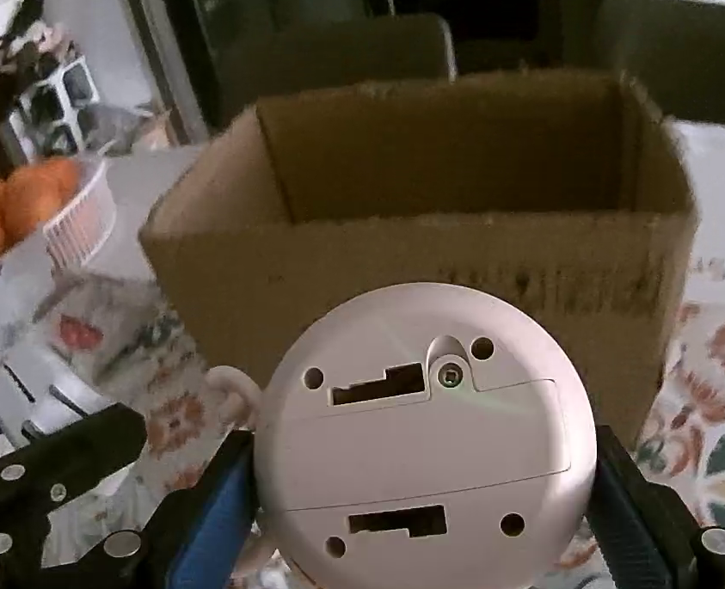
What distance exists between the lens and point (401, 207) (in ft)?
1.135

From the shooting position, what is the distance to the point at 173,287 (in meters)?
0.236

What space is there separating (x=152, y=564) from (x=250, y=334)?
17.7 centimetres

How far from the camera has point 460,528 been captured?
0.086 m

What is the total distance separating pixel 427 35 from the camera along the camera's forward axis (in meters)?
0.610

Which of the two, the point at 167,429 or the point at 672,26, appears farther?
the point at 672,26

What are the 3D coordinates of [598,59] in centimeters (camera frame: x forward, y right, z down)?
(65.3, 33.0, -34.0)

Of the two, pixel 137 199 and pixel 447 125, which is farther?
pixel 137 199

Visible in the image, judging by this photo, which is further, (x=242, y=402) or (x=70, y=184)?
(x=70, y=184)

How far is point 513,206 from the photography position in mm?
322

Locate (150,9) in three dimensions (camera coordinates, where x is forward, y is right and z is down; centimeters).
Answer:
(147.7, -72.6, -93.2)

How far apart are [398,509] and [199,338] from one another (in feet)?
0.633

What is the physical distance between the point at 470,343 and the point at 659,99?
0.714m

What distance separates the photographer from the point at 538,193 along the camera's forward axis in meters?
0.310

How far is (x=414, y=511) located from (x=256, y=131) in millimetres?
284

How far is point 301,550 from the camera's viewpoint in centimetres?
9.3

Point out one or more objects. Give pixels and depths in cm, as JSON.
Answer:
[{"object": "adapter", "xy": [40, 397], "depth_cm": 12.8}]

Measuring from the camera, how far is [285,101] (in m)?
0.313
